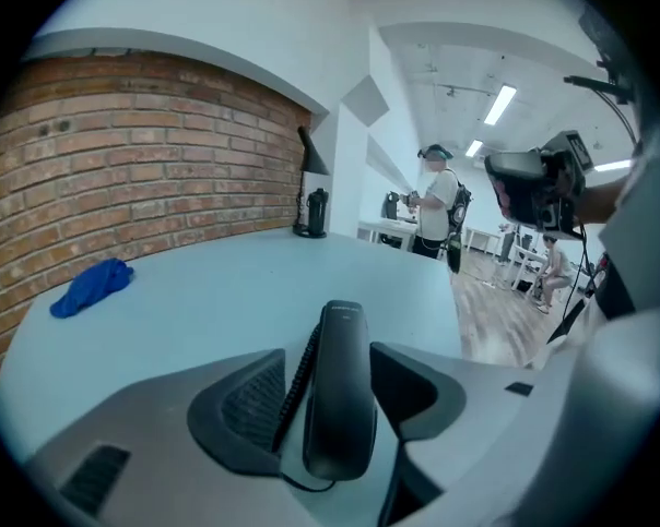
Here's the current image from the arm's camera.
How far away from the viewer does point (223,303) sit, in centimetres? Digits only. 26.2
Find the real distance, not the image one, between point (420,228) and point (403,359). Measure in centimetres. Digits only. 157.4
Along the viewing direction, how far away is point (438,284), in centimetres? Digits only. 42.3
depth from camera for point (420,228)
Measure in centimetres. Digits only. 138.2
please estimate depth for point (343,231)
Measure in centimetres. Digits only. 107.0
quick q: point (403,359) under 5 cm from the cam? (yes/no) no
